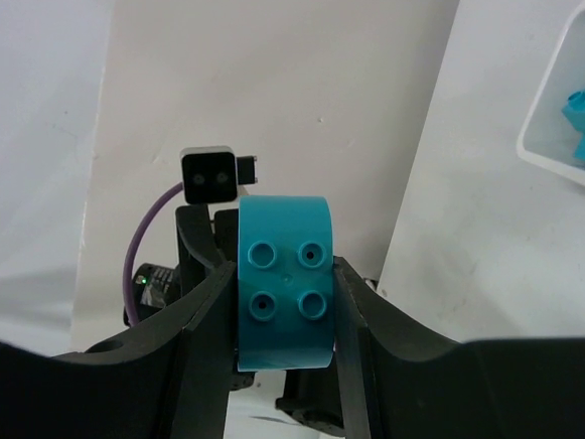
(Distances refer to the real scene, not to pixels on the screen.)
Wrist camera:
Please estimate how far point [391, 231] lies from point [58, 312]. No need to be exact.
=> 722 mm.
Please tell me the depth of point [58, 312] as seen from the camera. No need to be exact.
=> 861 mm.
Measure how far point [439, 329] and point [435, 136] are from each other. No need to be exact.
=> 287 mm.
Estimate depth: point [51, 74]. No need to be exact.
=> 729 mm.
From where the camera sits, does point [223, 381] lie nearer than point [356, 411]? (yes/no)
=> No.
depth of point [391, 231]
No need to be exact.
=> 767 mm.
